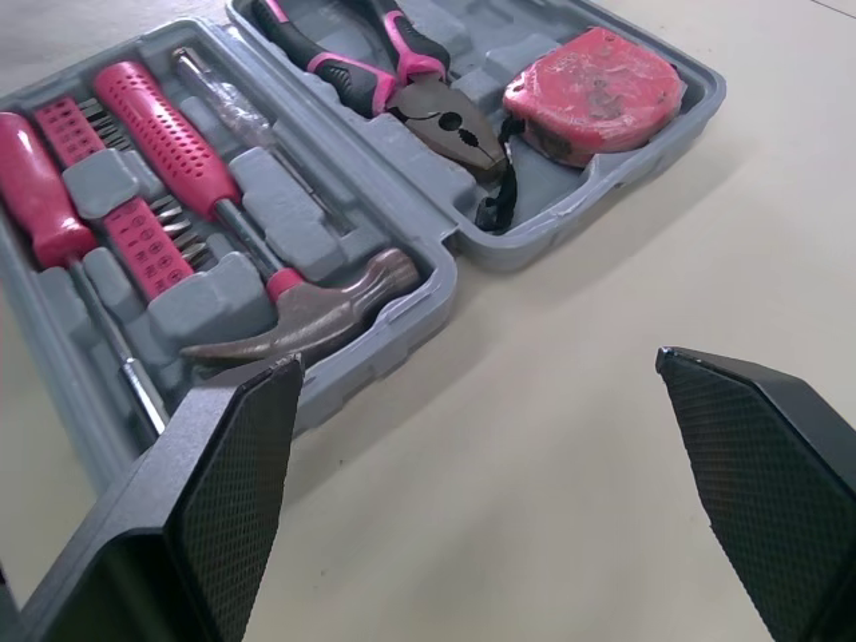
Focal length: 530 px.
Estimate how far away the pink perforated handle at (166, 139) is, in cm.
21.4
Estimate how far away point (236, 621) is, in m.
0.07
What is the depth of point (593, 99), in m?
0.20
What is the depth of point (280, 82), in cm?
22.0
